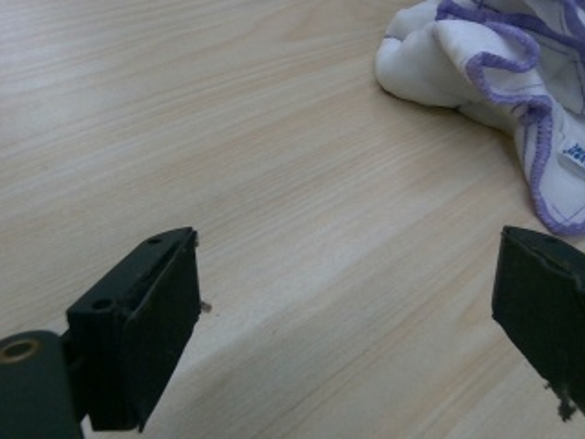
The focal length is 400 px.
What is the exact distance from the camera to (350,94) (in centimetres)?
21.3

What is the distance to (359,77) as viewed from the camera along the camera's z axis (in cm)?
22.2

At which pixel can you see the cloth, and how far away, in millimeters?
[514, 83], 163 millimeters

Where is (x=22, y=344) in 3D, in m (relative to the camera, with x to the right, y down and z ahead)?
(-0.042, 0.020, 0.064)

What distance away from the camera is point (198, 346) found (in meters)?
0.130

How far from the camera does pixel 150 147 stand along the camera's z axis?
0.174 metres

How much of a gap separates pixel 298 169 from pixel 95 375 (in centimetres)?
12.7

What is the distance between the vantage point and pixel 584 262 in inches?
2.81

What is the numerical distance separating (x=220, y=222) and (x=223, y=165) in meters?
0.029

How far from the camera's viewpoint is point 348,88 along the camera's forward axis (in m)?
0.215

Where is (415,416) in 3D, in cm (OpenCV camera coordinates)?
(4.0, 6.3, 12.5)

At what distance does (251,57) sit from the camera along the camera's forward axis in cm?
21.9

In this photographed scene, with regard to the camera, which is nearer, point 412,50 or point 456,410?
point 456,410

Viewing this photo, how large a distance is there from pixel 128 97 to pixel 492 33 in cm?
16.5

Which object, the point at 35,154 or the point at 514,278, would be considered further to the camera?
the point at 35,154

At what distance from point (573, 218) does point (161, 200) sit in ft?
0.598

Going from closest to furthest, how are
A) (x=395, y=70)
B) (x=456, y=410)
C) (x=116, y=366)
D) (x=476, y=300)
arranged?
(x=116, y=366) → (x=456, y=410) → (x=476, y=300) → (x=395, y=70)

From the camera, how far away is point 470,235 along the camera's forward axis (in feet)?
0.555
